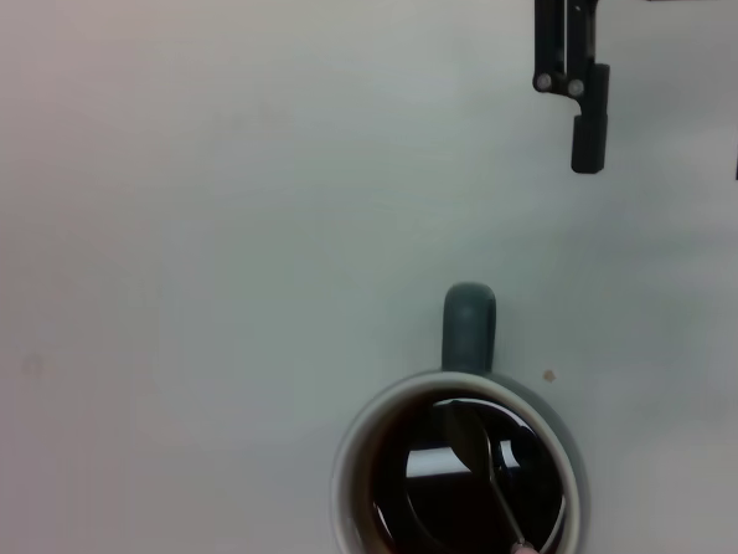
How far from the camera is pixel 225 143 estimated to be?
379mm

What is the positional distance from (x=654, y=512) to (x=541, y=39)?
0.636 feet

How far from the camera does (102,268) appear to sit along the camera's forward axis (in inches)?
14.87

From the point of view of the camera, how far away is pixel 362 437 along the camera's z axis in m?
0.257

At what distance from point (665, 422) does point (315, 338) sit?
153 mm

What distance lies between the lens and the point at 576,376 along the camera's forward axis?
1.057ft

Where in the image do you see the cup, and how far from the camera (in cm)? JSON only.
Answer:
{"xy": [469, 329], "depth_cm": 28.9}

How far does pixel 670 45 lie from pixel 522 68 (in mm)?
65

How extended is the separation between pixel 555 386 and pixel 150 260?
20.1cm

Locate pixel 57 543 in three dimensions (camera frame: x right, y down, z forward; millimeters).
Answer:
(-145, 124, 353)

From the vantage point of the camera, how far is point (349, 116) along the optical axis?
0.368 metres

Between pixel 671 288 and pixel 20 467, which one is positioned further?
pixel 20 467

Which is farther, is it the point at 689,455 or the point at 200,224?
the point at 200,224

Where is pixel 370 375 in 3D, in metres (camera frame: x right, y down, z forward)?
(0.001, 0.045, 0.340)

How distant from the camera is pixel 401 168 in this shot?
0.357 m

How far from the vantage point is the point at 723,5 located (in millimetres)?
342

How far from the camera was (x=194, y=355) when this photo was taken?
1.177ft

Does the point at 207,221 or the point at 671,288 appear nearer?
the point at 671,288
